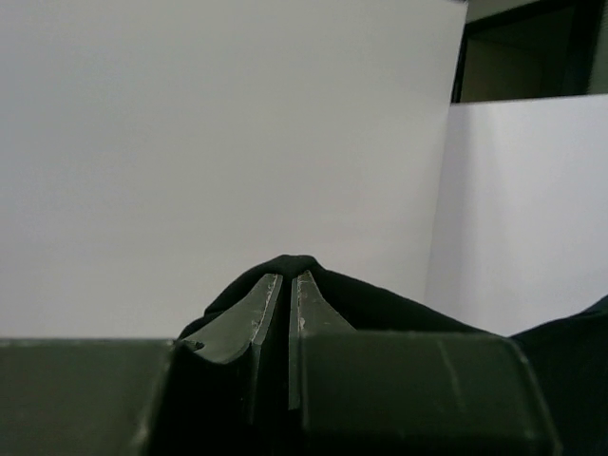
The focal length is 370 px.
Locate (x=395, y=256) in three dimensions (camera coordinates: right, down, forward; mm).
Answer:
(279, 67, 1084)

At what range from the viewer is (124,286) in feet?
2.49

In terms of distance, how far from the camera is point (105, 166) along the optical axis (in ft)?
2.29

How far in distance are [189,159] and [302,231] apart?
1.051ft

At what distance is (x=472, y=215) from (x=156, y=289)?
829 mm

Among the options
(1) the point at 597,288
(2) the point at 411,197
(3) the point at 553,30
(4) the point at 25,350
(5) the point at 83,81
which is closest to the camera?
(4) the point at 25,350

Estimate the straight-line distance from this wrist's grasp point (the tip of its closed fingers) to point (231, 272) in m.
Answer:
0.73

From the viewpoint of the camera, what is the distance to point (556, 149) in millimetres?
825

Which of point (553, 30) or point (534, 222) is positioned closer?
point (534, 222)

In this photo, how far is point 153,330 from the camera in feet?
2.64

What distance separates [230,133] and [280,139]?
11.6 centimetres

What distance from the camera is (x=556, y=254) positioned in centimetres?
83.4

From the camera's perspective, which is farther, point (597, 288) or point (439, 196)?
point (439, 196)

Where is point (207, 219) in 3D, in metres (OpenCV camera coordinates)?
(-0.201, -0.031, 0.809)

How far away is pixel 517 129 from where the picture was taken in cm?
89.6

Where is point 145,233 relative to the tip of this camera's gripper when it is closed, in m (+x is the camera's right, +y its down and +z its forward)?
(-0.310, -0.019, 0.608)

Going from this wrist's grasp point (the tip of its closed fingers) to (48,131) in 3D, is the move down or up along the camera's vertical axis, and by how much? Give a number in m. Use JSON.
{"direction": "up", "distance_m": 0.197}

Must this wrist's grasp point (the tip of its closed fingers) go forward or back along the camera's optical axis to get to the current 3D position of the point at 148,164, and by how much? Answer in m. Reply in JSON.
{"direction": "forward", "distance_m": 0.579}

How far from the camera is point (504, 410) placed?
0.099ft

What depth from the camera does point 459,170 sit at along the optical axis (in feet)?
3.43

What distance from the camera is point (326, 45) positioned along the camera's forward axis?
0.81 meters

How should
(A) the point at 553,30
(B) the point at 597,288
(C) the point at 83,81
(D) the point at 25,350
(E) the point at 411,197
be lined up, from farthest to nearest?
(A) the point at 553,30 > (E) the point at 411,197 > (B) the point at 597,288 > (C) the point at 83,81 > (D) the point at 25,350

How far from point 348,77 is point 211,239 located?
1.600 ft

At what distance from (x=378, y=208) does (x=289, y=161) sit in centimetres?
29.8

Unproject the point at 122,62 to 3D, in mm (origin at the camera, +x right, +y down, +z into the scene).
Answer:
(-322, -312, 666)

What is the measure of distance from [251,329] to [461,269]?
3.562 feet

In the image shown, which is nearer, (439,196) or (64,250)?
(64,250)
